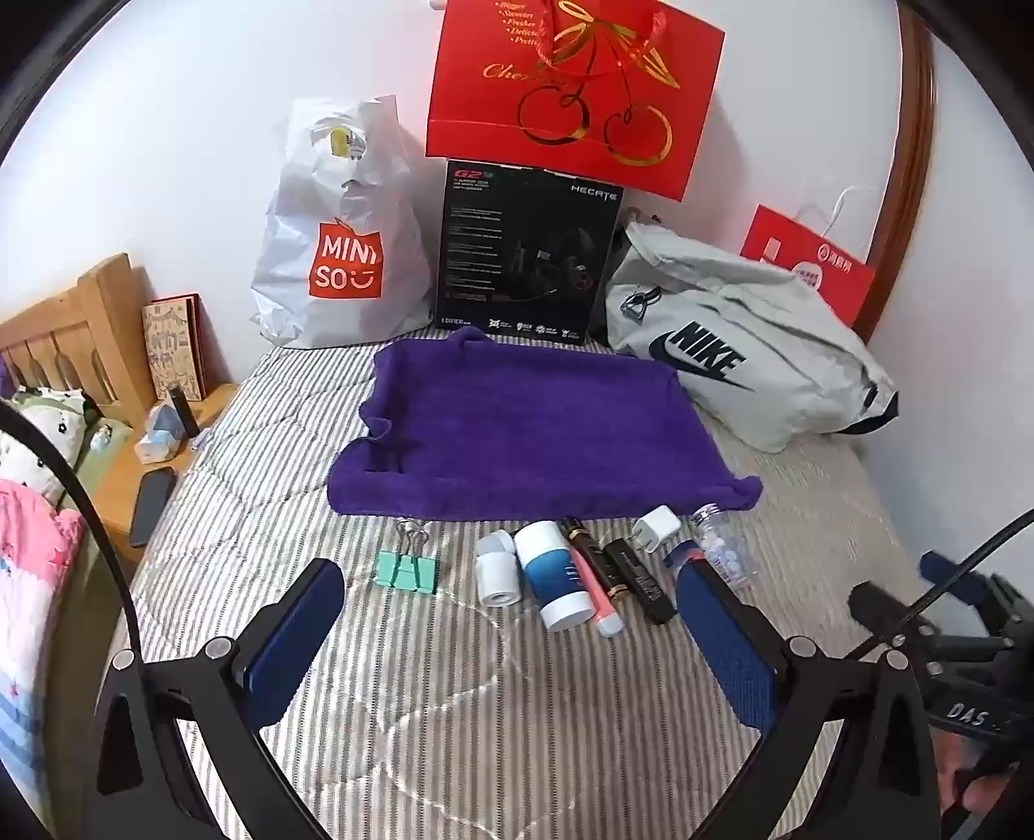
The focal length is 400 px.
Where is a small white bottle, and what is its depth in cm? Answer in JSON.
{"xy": [496, 572], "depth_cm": 26.1}
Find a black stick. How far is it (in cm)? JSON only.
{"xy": [638, 578], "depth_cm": 28.4}
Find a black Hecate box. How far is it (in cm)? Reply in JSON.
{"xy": [527, 248], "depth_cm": 44.3}
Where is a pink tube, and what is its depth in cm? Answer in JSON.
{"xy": [598, 592], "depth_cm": 27.2}
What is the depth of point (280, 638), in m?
0.07
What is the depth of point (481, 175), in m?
0.38
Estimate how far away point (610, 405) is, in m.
0.44
